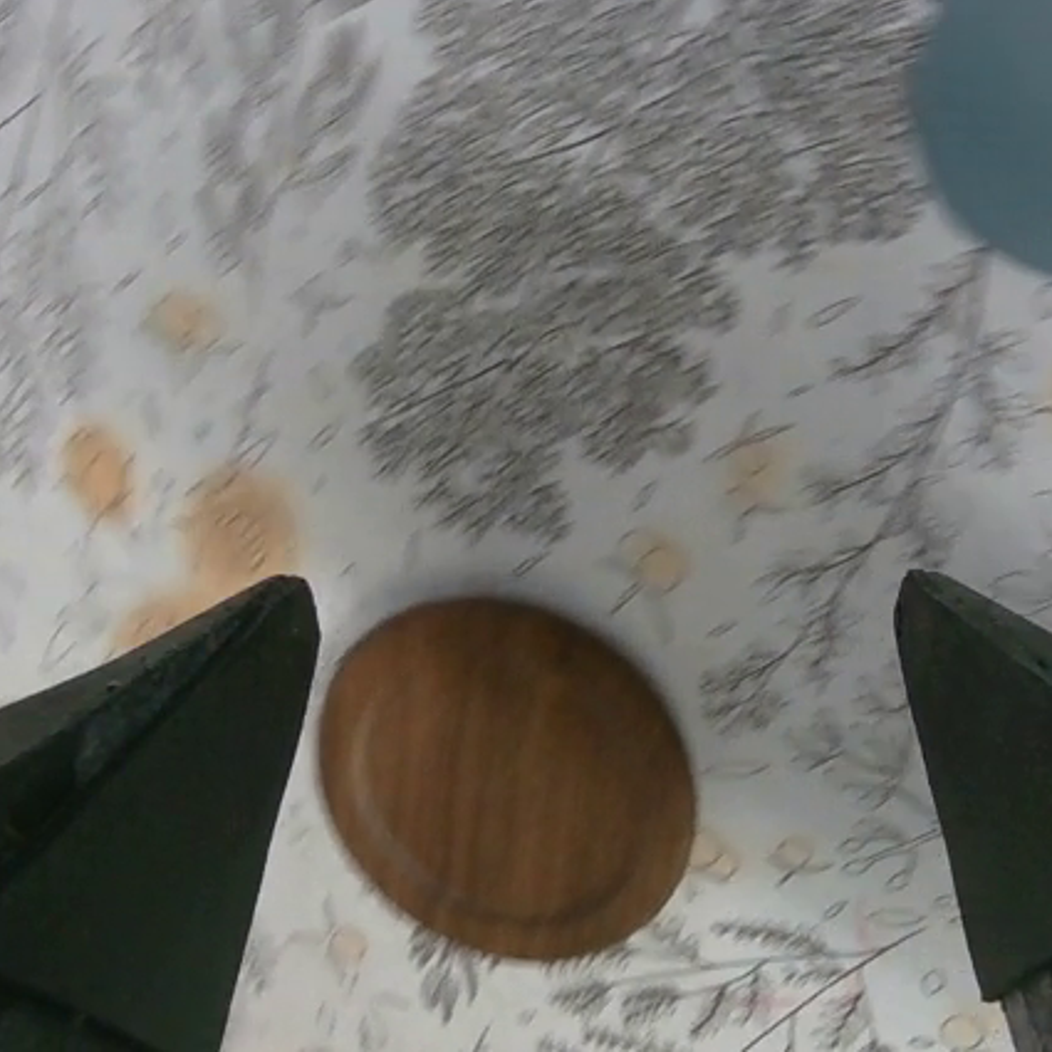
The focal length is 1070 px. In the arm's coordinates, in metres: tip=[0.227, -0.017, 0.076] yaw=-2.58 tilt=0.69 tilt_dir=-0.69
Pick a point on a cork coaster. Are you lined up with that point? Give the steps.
Cork coaster: pixel (503, 761)
Going straight down, the gripper lands at: (701, 481)
Offset right in the image ≈ -0.042 m
Offset up in the image ≈ -0.065 m
Image right, in the arm's axes = (cos(yaw), sin(yaw)) = (cos(-2.58), sin(-2.58)) = (-0.846, -0.533)
Image up, in the arm's axes = (-sin(yaw), cos(yaw)) = (0.533, -0.846)
Move = offset right × image right + offset up × image up = -0.042 × (-0.846, -0.533) + (-0.065) × (0.533, -0.846) = (0.001, 0.077) m
New position = tip + move = (0.227, -0.017) + (0.001, 0.077) = (0.228, 0.060) m
Length of the move = √(0.001² + 0.077²) = 0.077 m
Lined up (within 0.02 m)? 0.077 ≥ 0.02, so no
